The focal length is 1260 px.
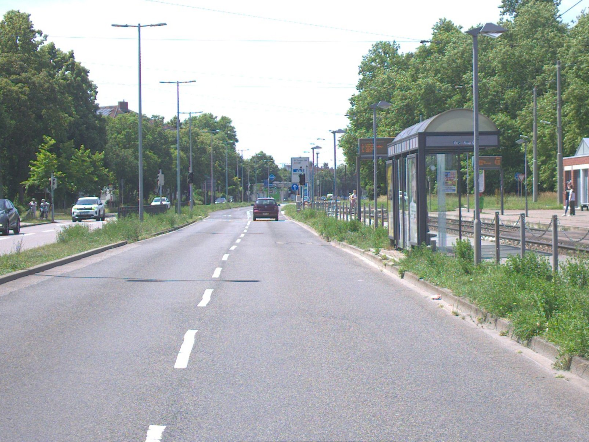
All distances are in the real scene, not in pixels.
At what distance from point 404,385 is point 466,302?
6.74 m

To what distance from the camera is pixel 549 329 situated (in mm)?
12537

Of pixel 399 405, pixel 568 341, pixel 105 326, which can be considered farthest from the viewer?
pixel 105 326

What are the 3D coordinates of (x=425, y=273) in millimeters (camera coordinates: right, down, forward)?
(2246, 902, 21700)

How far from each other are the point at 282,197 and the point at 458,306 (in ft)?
204

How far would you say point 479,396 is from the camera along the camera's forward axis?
966 cm

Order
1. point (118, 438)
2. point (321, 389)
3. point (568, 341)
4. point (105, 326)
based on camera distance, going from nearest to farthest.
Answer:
1. point (118, 438)
2. point (321, 389)
3. point (568, 341)
4. point (105, 326)

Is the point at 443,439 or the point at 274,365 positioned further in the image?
the point at 274,365

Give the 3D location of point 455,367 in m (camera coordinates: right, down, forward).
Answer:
(1.42, 1.29, 11.16)

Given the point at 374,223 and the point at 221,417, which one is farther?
the point at 374,223

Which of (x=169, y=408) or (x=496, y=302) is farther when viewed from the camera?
(x=496, y=302)

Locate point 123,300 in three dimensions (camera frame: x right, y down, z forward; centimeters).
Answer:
(-239, 110, 1770)

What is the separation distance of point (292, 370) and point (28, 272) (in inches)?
491

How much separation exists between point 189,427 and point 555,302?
5.50 meters

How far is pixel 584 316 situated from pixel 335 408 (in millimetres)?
4009

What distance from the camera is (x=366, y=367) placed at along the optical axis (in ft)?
36.4

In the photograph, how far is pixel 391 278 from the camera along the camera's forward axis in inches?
874

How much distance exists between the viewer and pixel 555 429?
8292 mm

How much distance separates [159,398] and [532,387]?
2.96 metres

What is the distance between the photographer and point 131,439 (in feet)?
25.8

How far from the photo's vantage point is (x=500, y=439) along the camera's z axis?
800cm

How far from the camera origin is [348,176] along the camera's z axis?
54261 millimetres

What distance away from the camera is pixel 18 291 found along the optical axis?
62.5 feet
